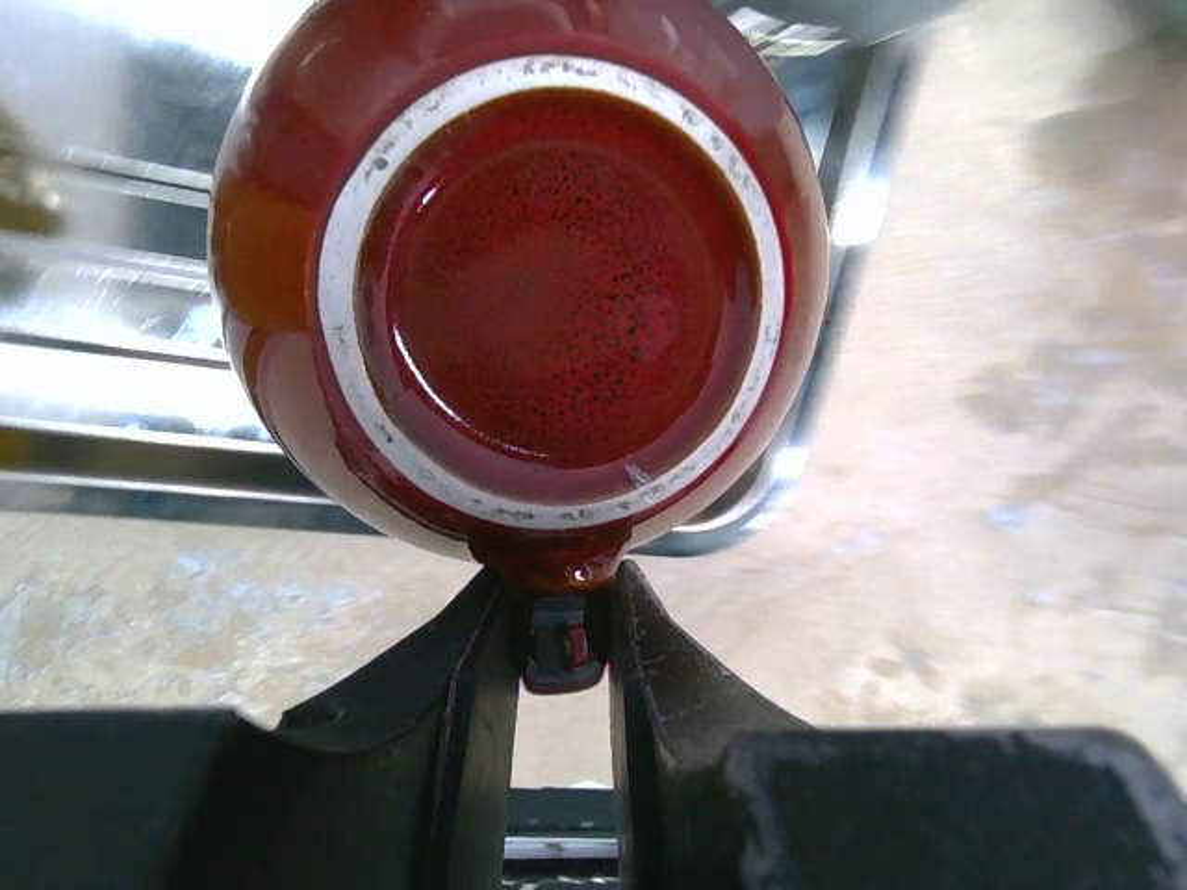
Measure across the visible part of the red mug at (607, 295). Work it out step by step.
Real size ≈ 8.4 cm
Endpoints: (217, 295), (824, 295)
Size in the image = 824 − 217 = 607 px
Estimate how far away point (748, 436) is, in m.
0.107
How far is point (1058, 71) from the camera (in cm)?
22.7
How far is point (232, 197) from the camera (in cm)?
8.7
